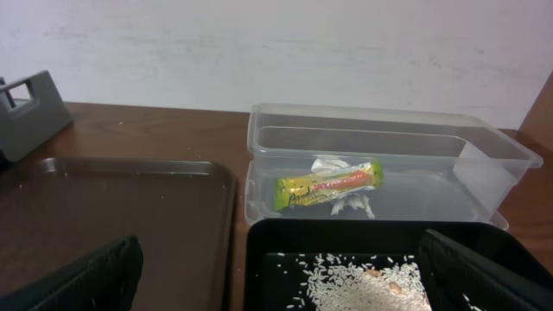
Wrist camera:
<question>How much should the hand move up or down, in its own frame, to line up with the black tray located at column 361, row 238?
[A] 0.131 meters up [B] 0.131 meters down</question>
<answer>[B] 0.131 meters down</answer>
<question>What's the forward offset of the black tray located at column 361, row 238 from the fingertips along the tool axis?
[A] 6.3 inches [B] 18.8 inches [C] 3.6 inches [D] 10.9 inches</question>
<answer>[A] 6.3 inches</answer>
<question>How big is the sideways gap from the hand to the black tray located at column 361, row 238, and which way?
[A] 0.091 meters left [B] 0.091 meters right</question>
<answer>[B] 0.091 meters right</answer>
